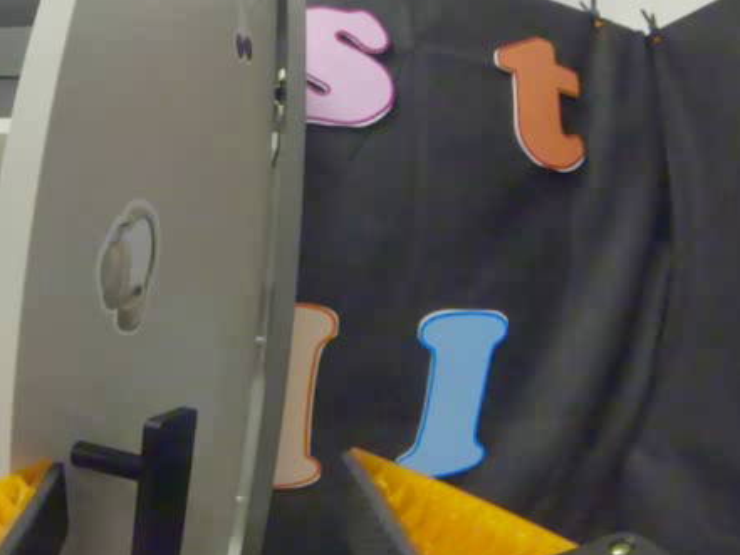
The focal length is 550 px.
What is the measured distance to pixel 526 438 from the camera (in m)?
0.862

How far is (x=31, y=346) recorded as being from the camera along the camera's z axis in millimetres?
124

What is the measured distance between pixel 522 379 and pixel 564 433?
15.5 cm

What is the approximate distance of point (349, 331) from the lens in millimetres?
777

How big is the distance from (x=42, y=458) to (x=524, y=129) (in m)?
0.869

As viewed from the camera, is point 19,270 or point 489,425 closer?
point 19,270

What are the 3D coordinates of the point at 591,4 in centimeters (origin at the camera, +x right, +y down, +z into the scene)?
(51.9, -60.4, 93.3)

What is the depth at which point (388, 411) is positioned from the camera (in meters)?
0.801

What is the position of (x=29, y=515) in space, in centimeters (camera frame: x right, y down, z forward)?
(-7.6, 6.9, 9.9)

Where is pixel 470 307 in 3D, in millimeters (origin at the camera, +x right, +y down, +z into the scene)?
(158, 53, 825)

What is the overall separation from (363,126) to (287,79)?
0.413 meters

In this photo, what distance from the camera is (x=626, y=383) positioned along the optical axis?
89.7 centimetres

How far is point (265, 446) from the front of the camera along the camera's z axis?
35.8cm

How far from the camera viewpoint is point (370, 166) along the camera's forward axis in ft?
2.556

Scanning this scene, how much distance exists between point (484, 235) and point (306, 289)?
0.962 feet

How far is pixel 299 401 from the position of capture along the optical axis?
760 mm

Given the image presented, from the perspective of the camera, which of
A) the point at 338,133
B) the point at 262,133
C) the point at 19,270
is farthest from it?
the point at 338,133

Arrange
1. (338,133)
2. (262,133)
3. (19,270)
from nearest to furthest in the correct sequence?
(19,270) → (262,133) → (338,133)

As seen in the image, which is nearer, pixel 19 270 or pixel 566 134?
pixel 19 270

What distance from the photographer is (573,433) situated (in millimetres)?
879

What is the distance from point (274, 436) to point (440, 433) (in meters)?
0.523

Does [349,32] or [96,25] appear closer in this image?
[96,25]

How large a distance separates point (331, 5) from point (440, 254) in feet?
1.570
